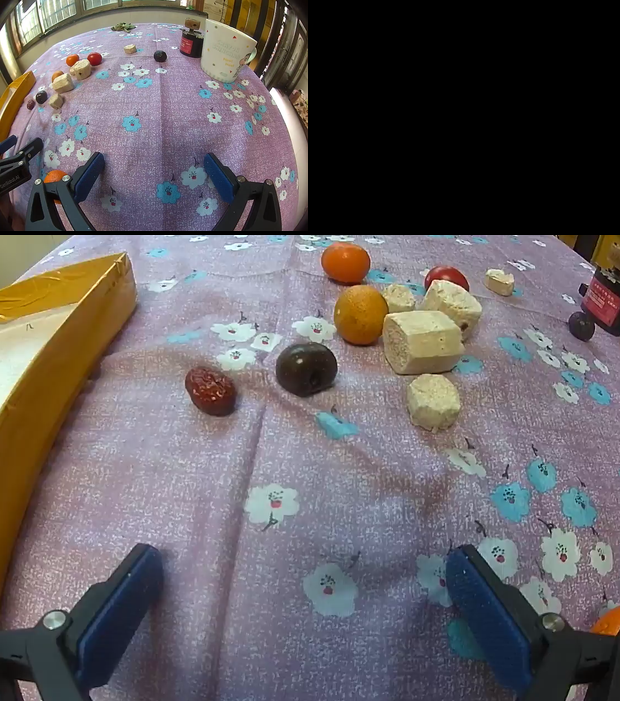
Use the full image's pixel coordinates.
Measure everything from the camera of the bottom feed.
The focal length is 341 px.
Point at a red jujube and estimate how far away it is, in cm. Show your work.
Location: (209, 391)
Opposite edges: (205, 413), (215, 369)
Size in the image = sqrt((215 - 205)^2 + (413 - 369)^2) = 45 px
True size ≈ 2.1 cm
Distance = focal length * true size / size in the image = 341 * 2.1 / 45 = 15.9 cm
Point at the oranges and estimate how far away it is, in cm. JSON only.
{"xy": [360, 315], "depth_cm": 16.4}
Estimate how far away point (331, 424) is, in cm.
14.1
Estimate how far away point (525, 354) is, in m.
0.183
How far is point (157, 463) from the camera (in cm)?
13.6
